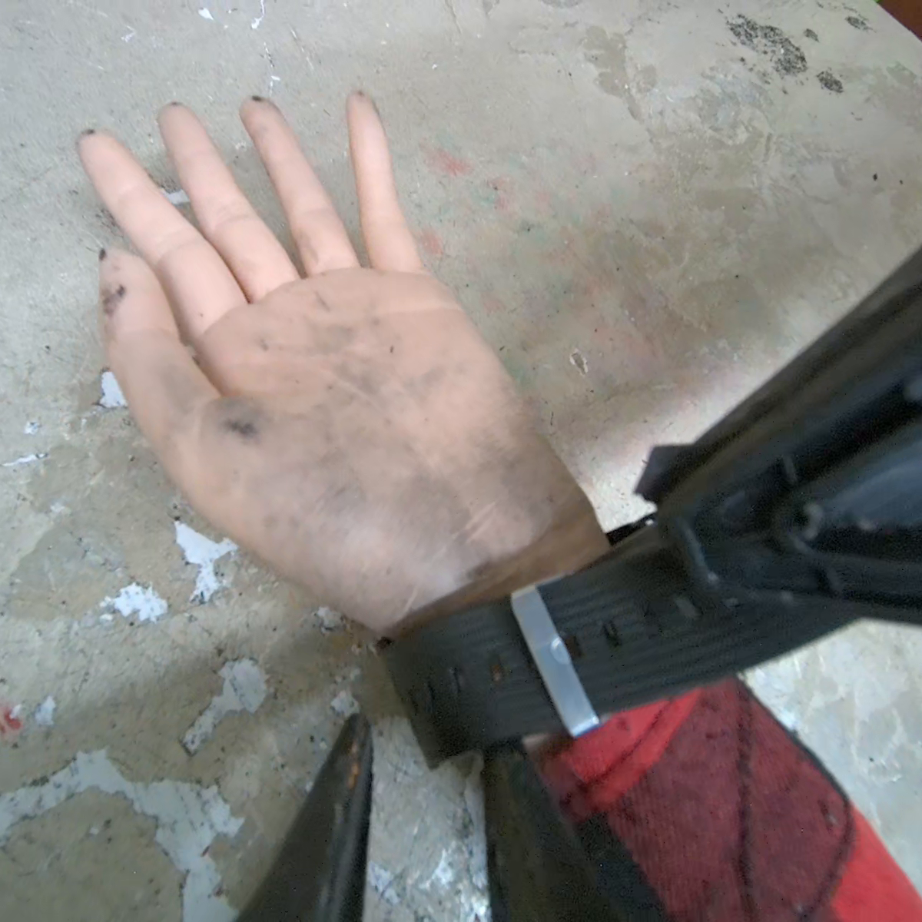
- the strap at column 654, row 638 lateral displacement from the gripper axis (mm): right 36
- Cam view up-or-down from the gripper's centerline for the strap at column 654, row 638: up
